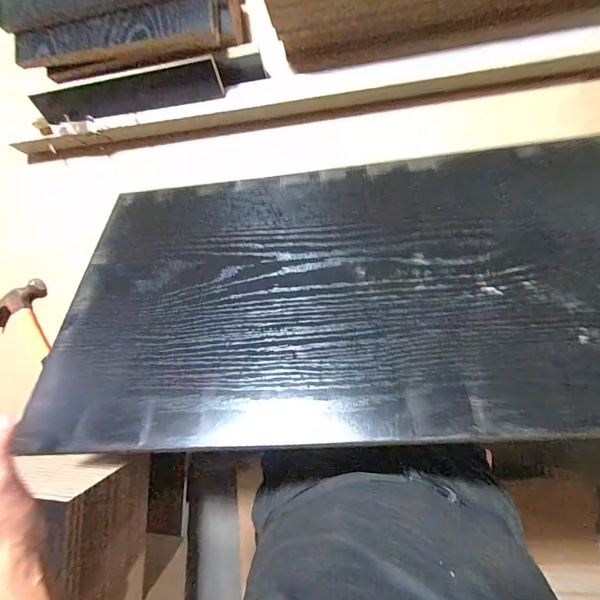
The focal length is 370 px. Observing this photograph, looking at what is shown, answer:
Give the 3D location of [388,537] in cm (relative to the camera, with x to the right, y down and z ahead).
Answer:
(6.9, 18.6, 29.1)

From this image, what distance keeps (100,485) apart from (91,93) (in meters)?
0.770

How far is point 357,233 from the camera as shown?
0.476 m

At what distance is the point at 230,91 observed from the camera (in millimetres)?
571

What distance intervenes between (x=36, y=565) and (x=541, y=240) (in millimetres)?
603

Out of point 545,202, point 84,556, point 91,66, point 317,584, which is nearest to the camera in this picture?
point 317,584

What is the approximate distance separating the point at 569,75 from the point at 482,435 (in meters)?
0.611

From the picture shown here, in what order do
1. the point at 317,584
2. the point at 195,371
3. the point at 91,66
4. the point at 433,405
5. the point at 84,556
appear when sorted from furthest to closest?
the point at 84,556 > the point at 91,66 > the point at 195,371 > the point at 433,405 > the point at 317,584

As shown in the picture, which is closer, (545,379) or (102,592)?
(545,379)

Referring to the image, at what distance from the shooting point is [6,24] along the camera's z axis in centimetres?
48.1

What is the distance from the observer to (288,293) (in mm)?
439

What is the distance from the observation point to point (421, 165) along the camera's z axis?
0.536 meters

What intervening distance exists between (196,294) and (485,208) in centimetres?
38.0

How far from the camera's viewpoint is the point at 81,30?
1.620 ft

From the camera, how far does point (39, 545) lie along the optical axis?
339 millimetres

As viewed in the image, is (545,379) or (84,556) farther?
(84,556)

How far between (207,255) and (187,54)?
28.7 cm

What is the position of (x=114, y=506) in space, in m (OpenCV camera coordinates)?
(-0.430, 0.478, 0.860)

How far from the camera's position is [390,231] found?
470 mm

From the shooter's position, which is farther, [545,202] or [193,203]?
[193,203]

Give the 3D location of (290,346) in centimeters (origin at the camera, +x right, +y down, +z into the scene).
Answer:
(-1.0, 5.0, 40.0)

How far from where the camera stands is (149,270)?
1.616 ft

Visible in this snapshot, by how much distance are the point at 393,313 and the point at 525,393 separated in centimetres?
14.1
